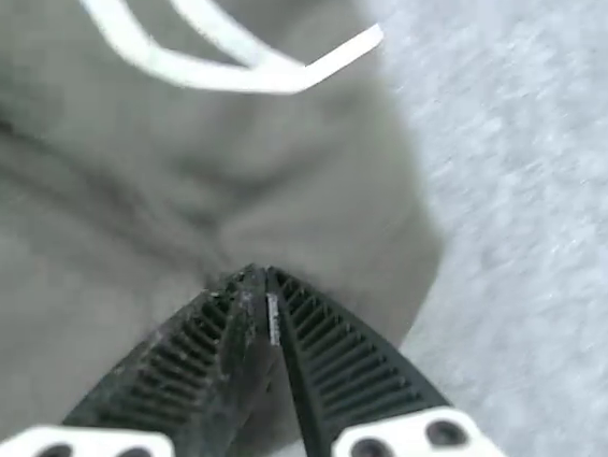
| nearer item, point (326, 379) vs point (422, 34) | Point (326, 379). |
| nearer item, point (31, 396) vs point (414, 32) | Point (31, 396). |
| nearer item, point (590, 256) vs point (338, 243) | Point (338, 243). |
